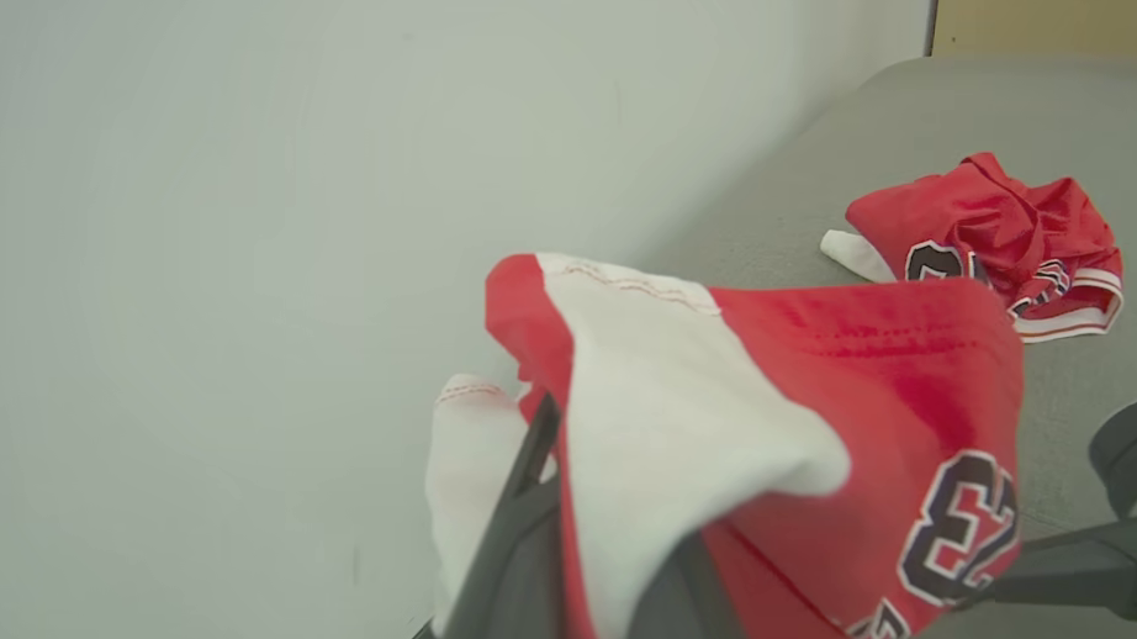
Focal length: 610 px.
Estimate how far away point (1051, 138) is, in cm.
68.8
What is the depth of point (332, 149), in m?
0.446
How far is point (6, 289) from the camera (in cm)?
32.0
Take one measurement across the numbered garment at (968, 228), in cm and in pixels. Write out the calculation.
Physical size ≈ 17.8 cm
Endpoints: (874, 192), (1121, 288)
Size in pixels = √((1121 − 874)² + (288 − 192)²) = 265 px
